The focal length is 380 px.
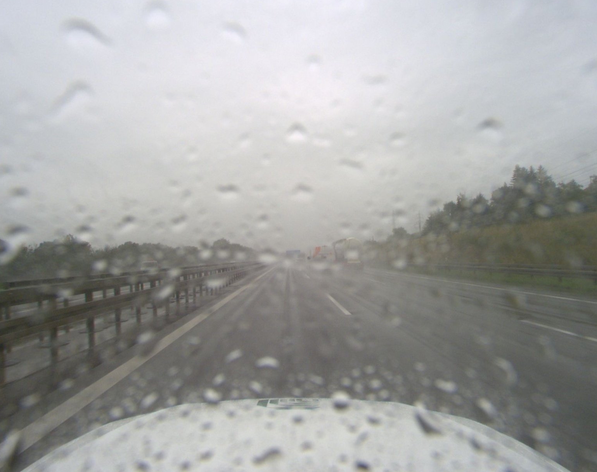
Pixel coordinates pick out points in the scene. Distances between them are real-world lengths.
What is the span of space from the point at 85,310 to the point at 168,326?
174 centimetres

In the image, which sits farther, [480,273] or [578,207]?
[578,207]

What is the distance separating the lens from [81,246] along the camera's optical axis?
170 feet

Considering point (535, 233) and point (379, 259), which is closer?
point (535, 233)

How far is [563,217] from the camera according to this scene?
98.7ft

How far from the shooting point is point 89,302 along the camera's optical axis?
7.38 m

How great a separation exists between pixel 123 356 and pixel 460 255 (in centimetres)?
3565

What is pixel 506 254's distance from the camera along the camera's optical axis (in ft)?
96.3

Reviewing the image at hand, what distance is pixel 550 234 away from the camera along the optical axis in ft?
93.7

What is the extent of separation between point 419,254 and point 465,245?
5304 mm

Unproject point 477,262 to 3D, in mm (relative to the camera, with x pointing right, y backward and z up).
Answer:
(14777, -31831, -2226)

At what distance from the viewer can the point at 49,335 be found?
22.3 ft

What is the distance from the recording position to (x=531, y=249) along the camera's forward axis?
27607 mm

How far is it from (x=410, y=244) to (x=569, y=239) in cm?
1868

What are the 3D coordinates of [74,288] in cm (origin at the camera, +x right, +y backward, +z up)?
(-452, -734, -104)

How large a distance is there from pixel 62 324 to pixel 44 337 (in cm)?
47

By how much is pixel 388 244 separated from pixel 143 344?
127 feet

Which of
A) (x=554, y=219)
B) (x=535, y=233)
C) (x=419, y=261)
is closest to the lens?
(x=554, y=219)

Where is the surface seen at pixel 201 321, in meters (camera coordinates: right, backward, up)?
(-2.41, -9.06, -2.10)

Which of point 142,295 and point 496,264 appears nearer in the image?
point 142,295

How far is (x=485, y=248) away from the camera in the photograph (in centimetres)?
3465

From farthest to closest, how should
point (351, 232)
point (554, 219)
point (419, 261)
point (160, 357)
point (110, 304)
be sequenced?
point (351, 232)
point (419, 261)
point (554, 219)
point (110, 304)
point (160, 357)

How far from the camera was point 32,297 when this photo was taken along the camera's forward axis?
5.94 metres
